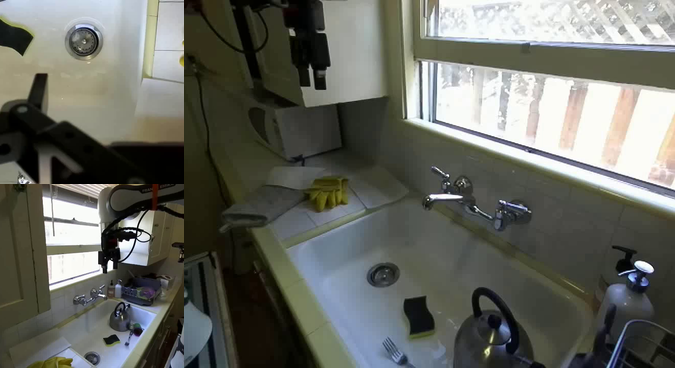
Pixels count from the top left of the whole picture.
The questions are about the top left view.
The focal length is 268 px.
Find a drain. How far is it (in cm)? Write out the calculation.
Location: (84, 41)
Edges: (65, 42), (102, 42)
Size in pixels = 102 − 65 = 37 px
Physical size ≈ 10.9 cm
Distance from the camera = focal length × physical size / size in pixels = 268 × 10.9 / 37 = 79.0 cm
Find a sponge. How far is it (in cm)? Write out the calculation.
Location: (11, 35)
Edges: (6, 46), (16, 26)
Size in pixels = √((16 − 6)² + (46 − 26)²) = 22 px
Physical size ≈ 6.8 cm
Distance from the camera = focal length × physical size / size in pixels = 268 × 6.8 / 22 = 82.8 cm
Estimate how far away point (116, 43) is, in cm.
78.6
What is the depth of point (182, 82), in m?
0.634
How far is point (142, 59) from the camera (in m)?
0.627
